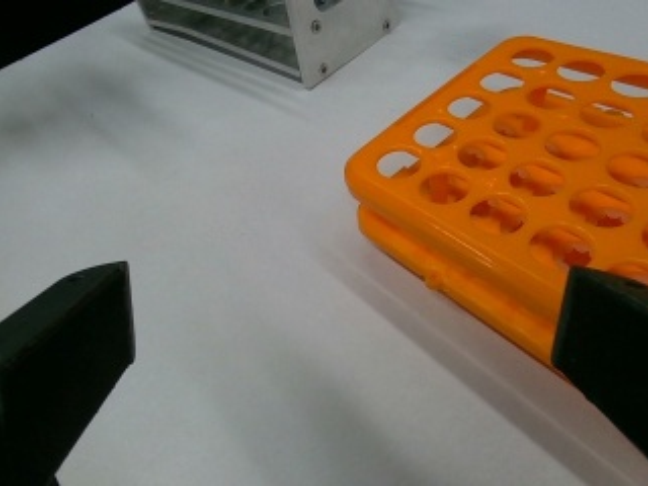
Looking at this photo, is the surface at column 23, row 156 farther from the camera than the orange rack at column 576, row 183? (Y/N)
Y.
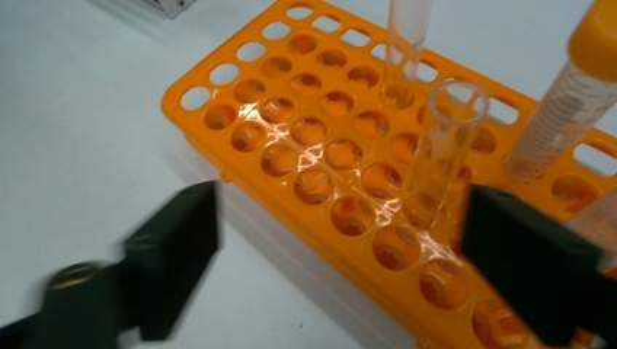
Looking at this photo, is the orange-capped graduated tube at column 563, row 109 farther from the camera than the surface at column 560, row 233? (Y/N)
Y.
